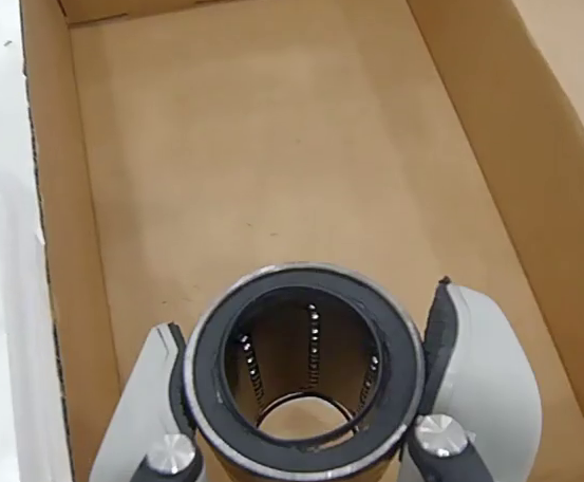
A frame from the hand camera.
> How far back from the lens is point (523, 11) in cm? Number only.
23.9
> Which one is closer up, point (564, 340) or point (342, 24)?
point (564, 340)
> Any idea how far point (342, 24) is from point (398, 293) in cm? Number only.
17.2
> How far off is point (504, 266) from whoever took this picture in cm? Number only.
24.8
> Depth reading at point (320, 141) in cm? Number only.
28.0
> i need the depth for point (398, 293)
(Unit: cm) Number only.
24.0
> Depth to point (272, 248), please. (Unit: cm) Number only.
25.0
